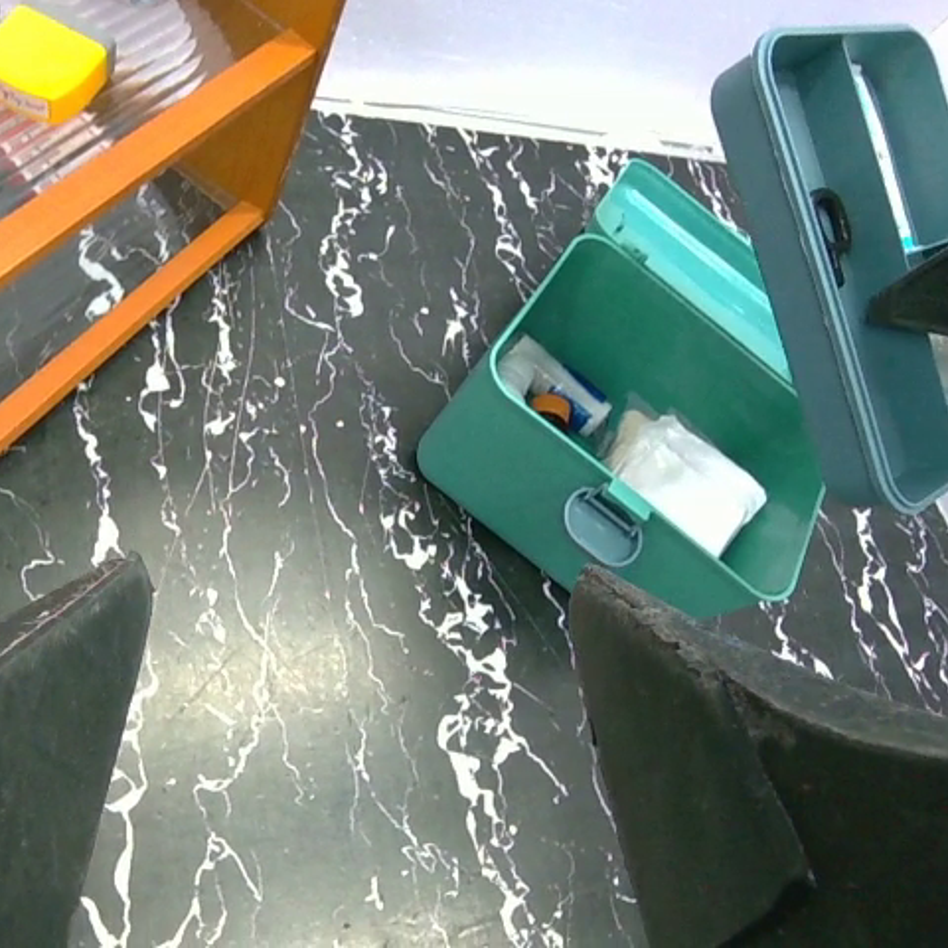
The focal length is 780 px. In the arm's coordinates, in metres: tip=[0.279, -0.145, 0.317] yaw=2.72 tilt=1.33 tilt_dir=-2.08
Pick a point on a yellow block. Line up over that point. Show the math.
Yellow block: at (44, 56)
Spot straight below the gripper: (163, 745)
Offset right in the image ≈ -0.106 m
Offset up in the image ≈ 0.267 m
Image right, in the arm's axes = (cos(yaw), sin(yaw)) = (cos(2.72), sin(2.72)) = (-0.912, 0.409)
Image up, in the arm's axes = (-sin(yaw), cos(yaw)) = (-0.409, -0.912)
Move = offset right × image right + offset up × image up = -0.106 × (-0.912, 0.409) + 0.267 × (-0.409, -0.912) = (-0.013, -0.287) m
Goal = tip + move = (0.279, -0.145) + (-0.013, -0.287) = (0.266, -0.432) m
Length of the move = √((-0.013)² + (-0.287)²) = 0.287 m
Lined up before moving (within 0.02 m)? 0.287 ≥ 0.02, so no
